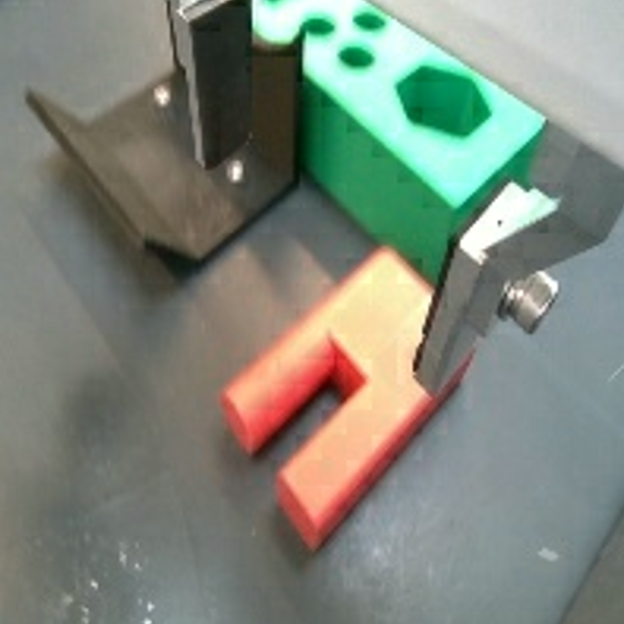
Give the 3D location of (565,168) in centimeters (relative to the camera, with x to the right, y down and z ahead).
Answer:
(4.8, -2.0, 9.7)

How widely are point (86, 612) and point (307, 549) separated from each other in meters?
0.088

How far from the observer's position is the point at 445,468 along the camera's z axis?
0.222 m

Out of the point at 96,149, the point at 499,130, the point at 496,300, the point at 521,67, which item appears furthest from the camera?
the point at 96,149

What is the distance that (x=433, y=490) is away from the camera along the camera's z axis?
21.7 centimetres

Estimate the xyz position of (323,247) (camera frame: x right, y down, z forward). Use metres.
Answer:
(0.006, -0.027, 0.281)

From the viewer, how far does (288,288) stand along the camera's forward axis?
265 millimetres

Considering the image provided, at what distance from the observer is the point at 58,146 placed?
1.012 ft

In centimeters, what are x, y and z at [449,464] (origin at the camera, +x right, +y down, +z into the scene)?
(6.1, 5.2, 22.3)

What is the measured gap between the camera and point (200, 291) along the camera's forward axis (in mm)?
260

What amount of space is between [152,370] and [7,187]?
0.142 metres

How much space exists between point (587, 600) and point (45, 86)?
0.383 m

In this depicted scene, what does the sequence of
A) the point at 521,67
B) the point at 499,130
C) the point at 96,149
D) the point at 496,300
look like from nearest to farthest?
1. the point at 521,67
2. the point at 496,300
3. the point at 499,130
4. the point at 96,149

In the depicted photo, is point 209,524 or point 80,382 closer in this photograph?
point 209,524

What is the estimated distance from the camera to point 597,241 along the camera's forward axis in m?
0.096

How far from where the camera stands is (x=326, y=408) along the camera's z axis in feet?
0.763

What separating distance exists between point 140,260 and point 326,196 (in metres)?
0.112

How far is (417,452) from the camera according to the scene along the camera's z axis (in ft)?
0.737

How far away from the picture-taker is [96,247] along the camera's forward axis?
271 mm

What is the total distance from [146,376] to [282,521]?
8.5 cm

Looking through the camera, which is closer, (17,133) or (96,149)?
(96,149)

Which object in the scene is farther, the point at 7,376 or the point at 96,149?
the point at 96,149

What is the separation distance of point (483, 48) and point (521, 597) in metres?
0.182
